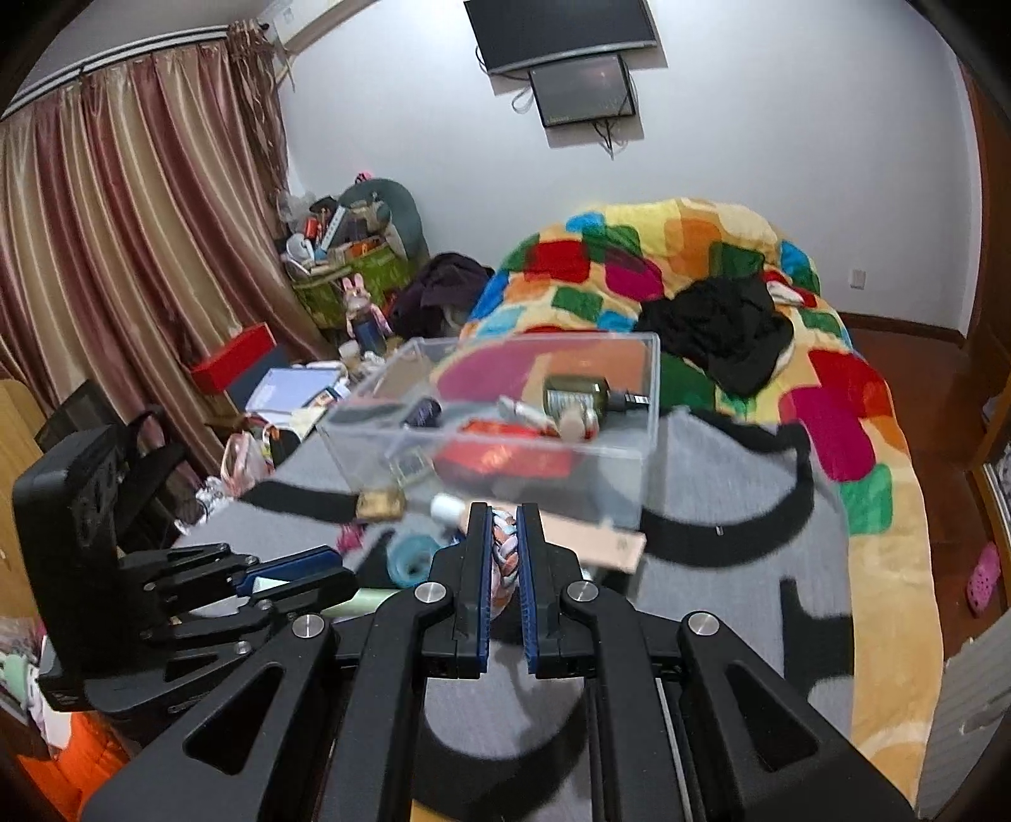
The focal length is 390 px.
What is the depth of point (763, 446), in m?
0.262
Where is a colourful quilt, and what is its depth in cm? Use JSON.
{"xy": [581, 275], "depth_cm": 80.5}
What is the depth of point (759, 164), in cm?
108.1
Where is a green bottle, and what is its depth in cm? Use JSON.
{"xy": [563, 389], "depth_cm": 33.7}
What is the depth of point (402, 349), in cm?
39.8
